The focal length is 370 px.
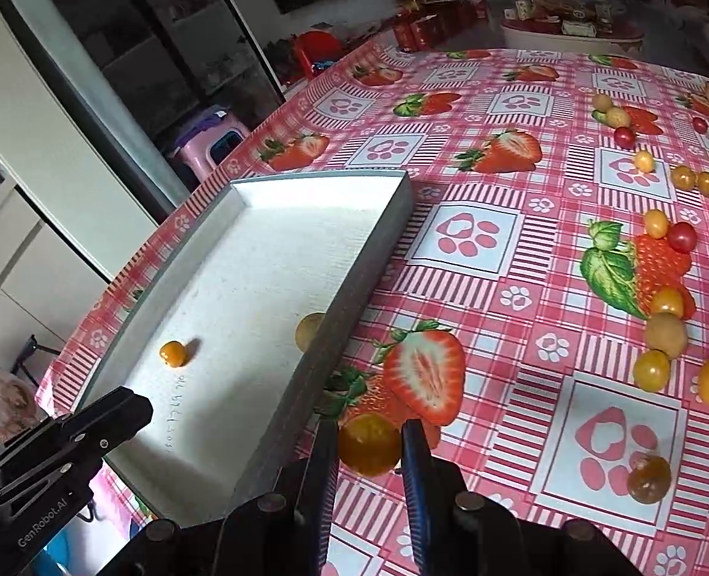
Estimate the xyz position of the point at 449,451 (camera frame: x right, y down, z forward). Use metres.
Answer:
(0.047, 0.080, 0.167)

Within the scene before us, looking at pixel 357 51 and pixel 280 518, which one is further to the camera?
pixel 357 51

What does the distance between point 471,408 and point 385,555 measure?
0.286 ft

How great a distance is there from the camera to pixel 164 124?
145.8 centimetres

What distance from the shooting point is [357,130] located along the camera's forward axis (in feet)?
1.467

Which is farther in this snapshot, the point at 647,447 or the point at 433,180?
the point at 433,180

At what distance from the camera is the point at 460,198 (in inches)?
11.23

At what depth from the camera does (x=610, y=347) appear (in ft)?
0.546

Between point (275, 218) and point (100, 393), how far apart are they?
0.239 metres

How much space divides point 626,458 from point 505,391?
2.98 inches

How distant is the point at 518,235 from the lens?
24.2 cm

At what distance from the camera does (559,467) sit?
0.459 ft

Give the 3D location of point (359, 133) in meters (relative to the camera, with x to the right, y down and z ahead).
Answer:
(0.005, -0.196, 0.438)

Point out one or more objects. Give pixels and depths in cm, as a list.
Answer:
- dark tomato (649, 478): 10.6 cm
- yellow-orange tomato (370, 445): 10.5 cm
- strawberry tablecloth (498, 229): 25.2 cm

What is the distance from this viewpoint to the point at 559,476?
137 mm

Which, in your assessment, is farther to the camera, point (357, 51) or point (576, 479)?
point (357, 51)

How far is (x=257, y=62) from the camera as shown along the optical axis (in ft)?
5.791

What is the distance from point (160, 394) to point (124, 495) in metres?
0.090
